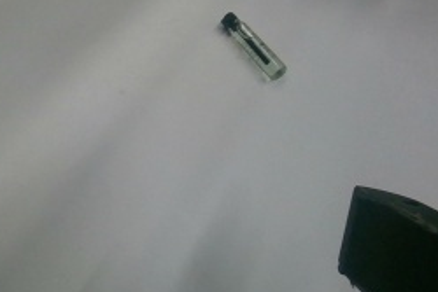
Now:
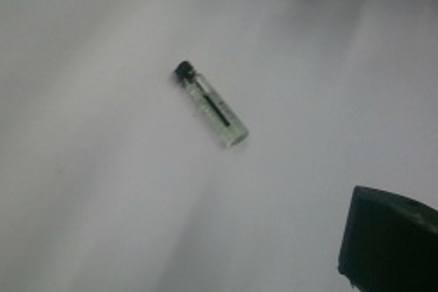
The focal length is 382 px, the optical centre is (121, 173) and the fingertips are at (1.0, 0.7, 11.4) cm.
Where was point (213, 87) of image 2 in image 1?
[255, 32]
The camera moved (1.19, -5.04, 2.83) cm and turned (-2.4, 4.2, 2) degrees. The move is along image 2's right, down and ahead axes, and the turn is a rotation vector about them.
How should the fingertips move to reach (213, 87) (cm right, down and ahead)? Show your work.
In image 1: (255, 32)
Lens distortion: small
With the camera's turn undone = (255, 32) rotated by (2.4, -4.2, -2) degrees = (221, 13)
Parallax in y = 13 − 87 = -74 px
Pixels from centre = 13 − 173 = -160 px
Depth = (focal length × move down − pixels from centre × move ahead) / parallax = (382 × (-5.04) − (-160) × 2.83) / (-74) = (-1925.28 − (-452.8)) / (-74) = -1472.48 / (-74) = 19.9 cm
Right of the camera = (x − centre x) × depth / focal length = (213 − 121) × 19.9 / 382 = 4.8 cm
Down from the camera = (y − centre y) × depth / focal length = (87 − 173) × 19.9 / 382 = -4.5 cm
Offset = (right, down, depth) − fingertips = (4.8, -4.5, 19.9) − (1.0, 0.7, 11.4) = (3.8, -5.2, 8.5) cm
Between the fingers? no
